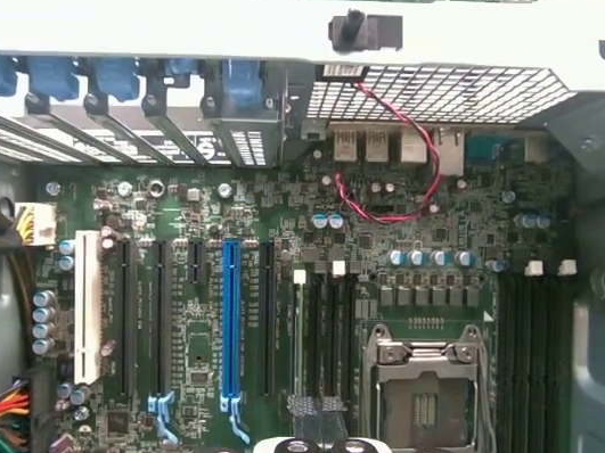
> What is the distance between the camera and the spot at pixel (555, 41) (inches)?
4.9
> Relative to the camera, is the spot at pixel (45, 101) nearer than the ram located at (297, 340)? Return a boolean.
true
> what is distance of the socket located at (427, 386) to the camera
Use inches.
10.6
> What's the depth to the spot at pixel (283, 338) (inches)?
10.6
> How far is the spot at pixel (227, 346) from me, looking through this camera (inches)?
10.1
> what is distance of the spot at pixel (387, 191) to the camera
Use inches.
10.4
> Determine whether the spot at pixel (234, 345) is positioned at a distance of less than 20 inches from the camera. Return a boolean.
true
